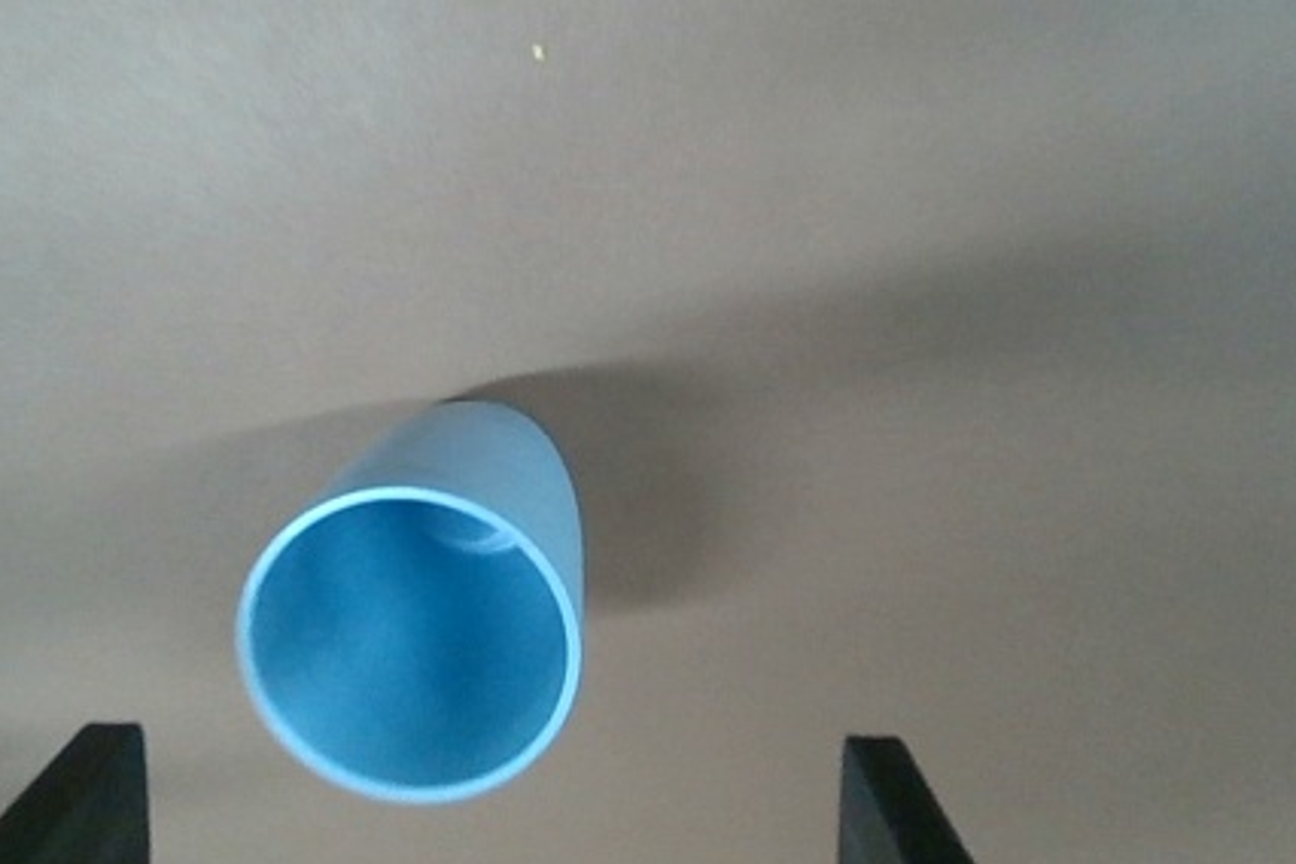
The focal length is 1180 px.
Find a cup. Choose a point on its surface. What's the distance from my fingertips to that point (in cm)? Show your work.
Where the fingertips would meet: at (495, 799), depth: about 16.4 cm
Cup: at (409, 622), depth: about 33.7 cm
Ahead = object depth - fingertip depth = 33.7 - 16.4 = 17.3 cm
Right of the fingertips: about -3.5 cm
Down from the fingertips: about 1.4 cm
Distance = sqrt(ahead^2 + right^2 + down^2) = sqrt(17.3^2 + (-3.5)^2 + 1.4^2) = 17.7 cm
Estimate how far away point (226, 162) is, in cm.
34.3
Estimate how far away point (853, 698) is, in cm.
37.5
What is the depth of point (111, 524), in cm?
37.9
